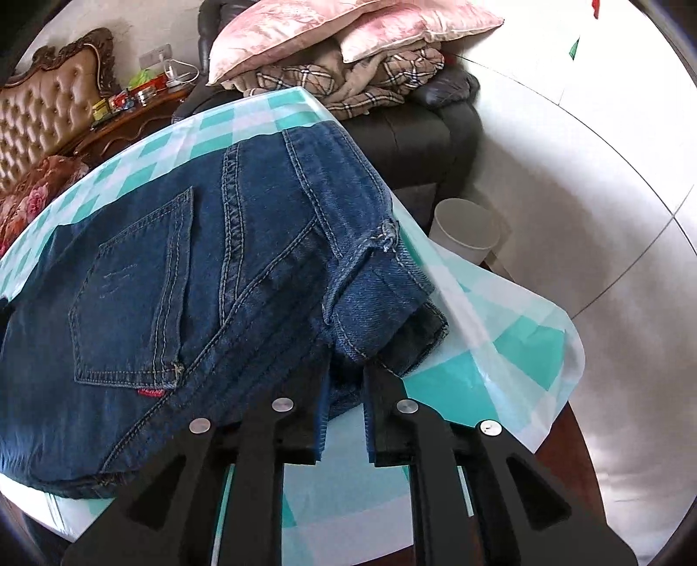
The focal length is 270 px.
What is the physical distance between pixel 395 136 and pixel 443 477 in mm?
714

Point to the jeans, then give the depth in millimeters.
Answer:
(183, 278), 127 millimeters

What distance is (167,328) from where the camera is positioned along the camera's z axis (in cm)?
11.3

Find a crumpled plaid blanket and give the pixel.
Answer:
[361, 82]

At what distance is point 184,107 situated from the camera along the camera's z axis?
1.495ft

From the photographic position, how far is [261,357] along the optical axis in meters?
0.11

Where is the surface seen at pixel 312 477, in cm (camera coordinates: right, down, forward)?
(-1.7, 8.6, 10.1)

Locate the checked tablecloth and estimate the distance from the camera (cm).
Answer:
[514, 348], 16.1 cm

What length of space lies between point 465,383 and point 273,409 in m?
0.10

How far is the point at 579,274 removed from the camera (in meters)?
0.55

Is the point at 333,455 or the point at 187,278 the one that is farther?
the point at 187,278

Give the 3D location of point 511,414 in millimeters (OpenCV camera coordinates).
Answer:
(85, 66, 113)

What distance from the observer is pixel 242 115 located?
309 millimetres

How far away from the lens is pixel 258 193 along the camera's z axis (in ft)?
0.47

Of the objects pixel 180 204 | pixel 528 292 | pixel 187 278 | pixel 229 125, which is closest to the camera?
pixel 187 278

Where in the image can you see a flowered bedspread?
(31, 196)

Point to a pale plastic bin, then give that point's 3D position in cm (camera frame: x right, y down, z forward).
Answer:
(466, 227), at (38.9, -21.0, 83.0)

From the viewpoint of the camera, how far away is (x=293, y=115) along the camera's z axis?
11.47 inches

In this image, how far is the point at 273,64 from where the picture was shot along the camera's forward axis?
0.46 metres

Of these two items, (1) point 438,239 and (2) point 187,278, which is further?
(1) point 438,239

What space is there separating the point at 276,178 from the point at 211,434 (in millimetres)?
139

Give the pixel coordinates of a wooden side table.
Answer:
[130,117]

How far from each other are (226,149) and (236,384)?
0.511 ft
